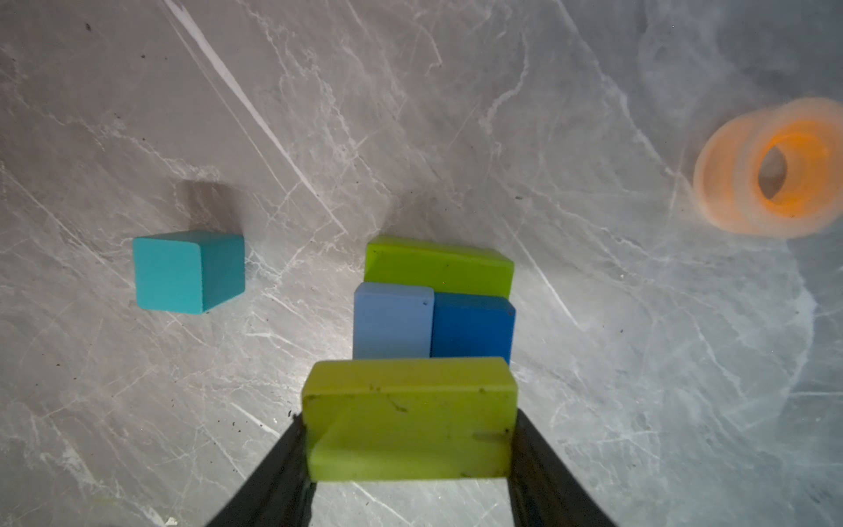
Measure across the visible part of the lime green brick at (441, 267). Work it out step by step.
True size ≈ 6.0 cm
Endpoints: (365, 258), (512, 277)
Size in pixels = √((512 - 365)² + (277 - 258)²) = 148 px
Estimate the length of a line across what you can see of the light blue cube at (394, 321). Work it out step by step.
True size ≈ 2.9 cm
Endpoints: (354, 320), (432, 322)
Size in pixels = √((432 - 354)² + (322 - 320)²) = 78 px
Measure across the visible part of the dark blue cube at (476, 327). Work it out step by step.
True size ≈ 2.9 cm
Endpoints: (433, 324), (513, 331)
Size in pixels = √((513 - 433)² + (331 - 324)²) = 80 px
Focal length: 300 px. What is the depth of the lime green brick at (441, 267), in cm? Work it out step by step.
Depth = focal length · true size / size in pixels = 300 · 6.0 / 148 = 12.2 cm
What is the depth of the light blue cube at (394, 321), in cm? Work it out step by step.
Depth = focal length · true size / size in pixels = 300 · 2.9 / 78 = 11.2 cm
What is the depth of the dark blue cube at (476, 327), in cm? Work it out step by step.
Depth = focal length · true size / size in pixels = 300 · 2.9 / 80 = 10.9 cm
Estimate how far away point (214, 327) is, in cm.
16.2
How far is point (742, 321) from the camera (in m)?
0.148
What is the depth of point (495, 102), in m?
0.137
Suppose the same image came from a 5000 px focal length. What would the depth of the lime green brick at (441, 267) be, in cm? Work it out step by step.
Depth = focal length · true size / size in pixels = 5000 · 6.0 / 148 = 202.7 cm
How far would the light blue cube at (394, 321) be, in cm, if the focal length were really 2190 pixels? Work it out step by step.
Depth = focal length · true size / size in pixels = 2190 · 2.9 / 78 = 81.4 cm
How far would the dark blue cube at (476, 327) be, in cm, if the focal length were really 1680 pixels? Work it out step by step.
Depth = focal length · true size / size in pixels = 1680 · 2.9 / 80 = 60.9 cm
